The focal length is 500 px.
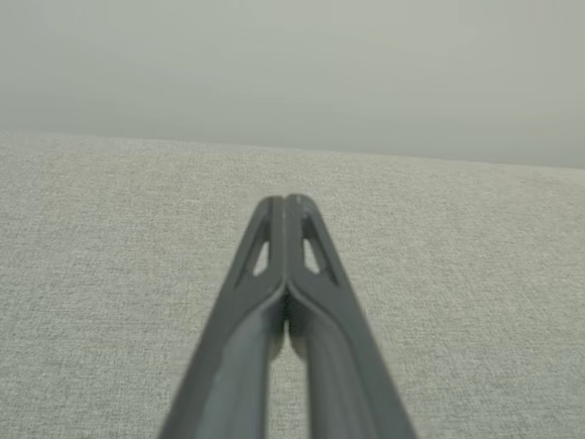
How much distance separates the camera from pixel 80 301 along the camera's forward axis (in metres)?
0.278

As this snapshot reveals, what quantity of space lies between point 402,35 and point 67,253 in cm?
52.6

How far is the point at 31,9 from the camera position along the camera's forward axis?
1.993ft

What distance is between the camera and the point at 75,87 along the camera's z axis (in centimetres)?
67.5

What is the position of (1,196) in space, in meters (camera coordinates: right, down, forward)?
(-0.213, -0.017, 0.348)

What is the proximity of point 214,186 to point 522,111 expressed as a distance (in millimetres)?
537

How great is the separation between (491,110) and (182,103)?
17.81 inches

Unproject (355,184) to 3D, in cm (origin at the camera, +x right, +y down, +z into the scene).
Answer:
(5.5, -3.2, 43.3)

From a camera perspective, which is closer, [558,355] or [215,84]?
[558,355]

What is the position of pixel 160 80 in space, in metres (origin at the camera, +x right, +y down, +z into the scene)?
(-0.185, -0.197, 0.673)

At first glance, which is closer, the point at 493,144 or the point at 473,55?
the point at 473,55

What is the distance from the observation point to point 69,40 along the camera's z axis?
63.4 cm

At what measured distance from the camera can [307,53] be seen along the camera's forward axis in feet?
2.171

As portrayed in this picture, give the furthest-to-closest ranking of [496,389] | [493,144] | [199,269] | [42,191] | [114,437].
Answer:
[493,144]
[42,191]
[199,269]
[496,389]
[114,437]

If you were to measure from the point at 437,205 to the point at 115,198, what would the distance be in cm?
26.0

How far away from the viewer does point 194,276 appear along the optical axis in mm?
306

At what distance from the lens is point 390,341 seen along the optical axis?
28.7 cm

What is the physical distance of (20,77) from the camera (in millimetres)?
662

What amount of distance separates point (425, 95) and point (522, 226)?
348mm

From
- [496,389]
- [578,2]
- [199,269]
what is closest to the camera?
[496,389]

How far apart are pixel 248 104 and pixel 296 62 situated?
9.2cm

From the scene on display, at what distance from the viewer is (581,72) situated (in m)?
0.694
